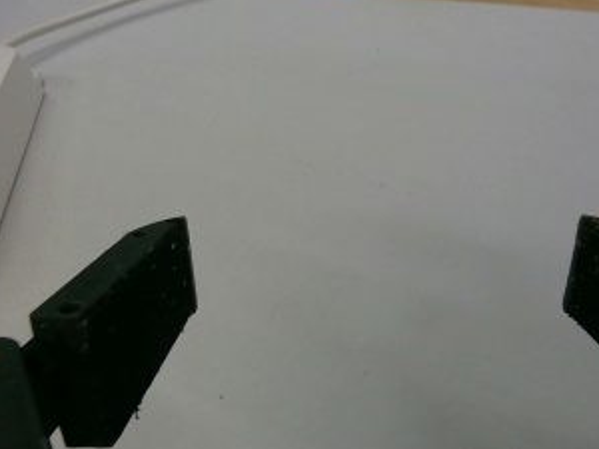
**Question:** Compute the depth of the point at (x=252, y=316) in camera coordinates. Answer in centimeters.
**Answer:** 16.7 cm

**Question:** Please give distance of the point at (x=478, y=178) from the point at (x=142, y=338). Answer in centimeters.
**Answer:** 17.5 cm

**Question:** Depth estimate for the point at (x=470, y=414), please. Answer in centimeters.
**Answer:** 13.2 cm

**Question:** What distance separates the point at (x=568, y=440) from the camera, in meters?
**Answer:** 0.122 m

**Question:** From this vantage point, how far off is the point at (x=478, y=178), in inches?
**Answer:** 8.1 in

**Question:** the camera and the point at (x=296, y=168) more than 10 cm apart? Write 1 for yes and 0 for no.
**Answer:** 1

